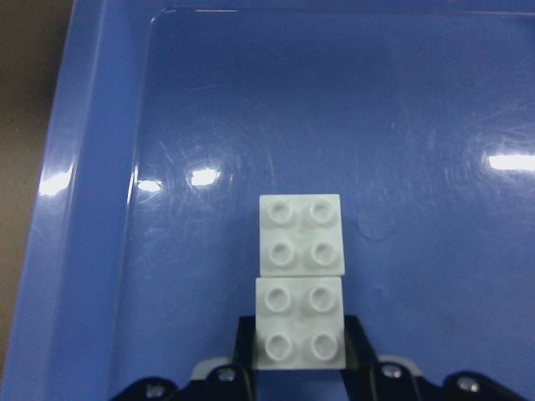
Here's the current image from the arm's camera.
the white block at x=299, y=309 vs the blue tray at x=394, y=106 closest	The white block
the white block at x=299, y=309 - width	3.1 centimetres
